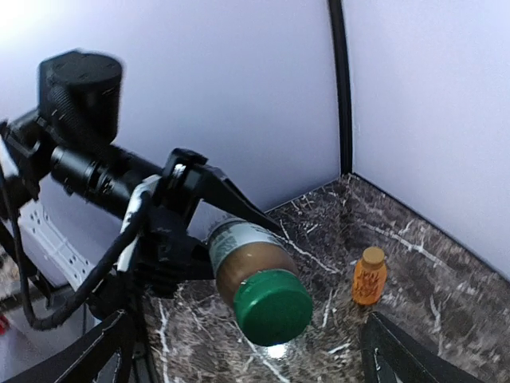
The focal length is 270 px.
Horizontal move in the image needed to bring the green cap at (273,307) to the orange bottle at (370,273): right.
Compared with the green cap at (273,307), the orange bottle at (370,273) is, in distance from the camera, farther.
